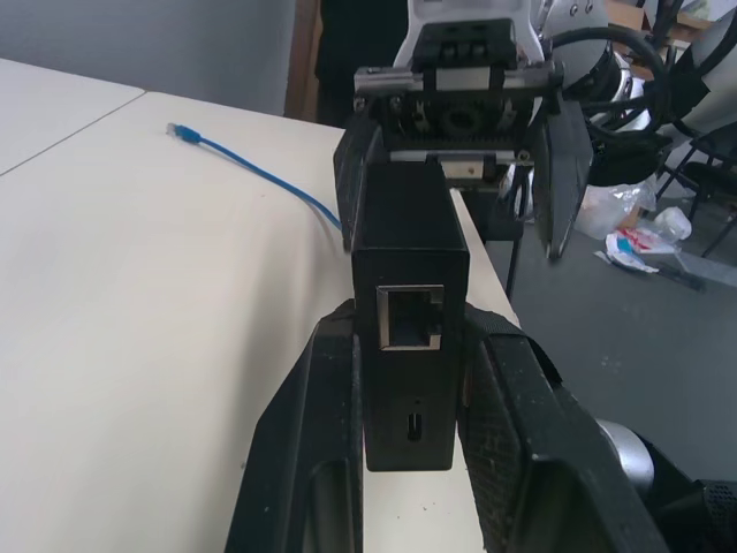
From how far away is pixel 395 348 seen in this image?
0.084 meters

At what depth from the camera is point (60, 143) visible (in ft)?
1.303

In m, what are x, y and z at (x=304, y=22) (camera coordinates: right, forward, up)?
(-0.142, 1.008, 0.572)

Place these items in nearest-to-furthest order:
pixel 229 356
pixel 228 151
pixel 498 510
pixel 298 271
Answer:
1. pixel 498 510
2. pixel 229 356
3. pixel 298 271
4. pixel 228 151

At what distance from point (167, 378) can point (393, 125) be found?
156mm

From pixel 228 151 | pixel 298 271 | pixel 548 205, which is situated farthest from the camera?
pixel 228 151

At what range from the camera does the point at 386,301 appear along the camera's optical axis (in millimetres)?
81

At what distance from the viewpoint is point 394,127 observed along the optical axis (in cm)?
16.9

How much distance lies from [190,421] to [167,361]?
0.039 metres

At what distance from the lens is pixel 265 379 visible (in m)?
0.231

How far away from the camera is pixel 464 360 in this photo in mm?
84

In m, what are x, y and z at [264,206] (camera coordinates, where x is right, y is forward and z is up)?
(-0.087, 0.381, 0.060)

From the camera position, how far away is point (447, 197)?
0.094 meters

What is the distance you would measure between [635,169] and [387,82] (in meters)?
0.253

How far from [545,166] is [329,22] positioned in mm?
772

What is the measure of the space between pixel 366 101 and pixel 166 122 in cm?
40.1

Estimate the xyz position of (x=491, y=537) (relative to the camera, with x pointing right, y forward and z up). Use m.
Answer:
(0.019, 0.071, -0.041)

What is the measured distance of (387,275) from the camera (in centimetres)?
7.9

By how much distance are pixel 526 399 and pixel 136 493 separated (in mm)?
166

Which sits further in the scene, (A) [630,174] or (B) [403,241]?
(A) [630,174]

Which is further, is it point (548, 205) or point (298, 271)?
point (298, 271)

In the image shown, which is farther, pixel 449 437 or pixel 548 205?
pixel 548 205

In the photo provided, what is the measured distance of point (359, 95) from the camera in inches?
6.50
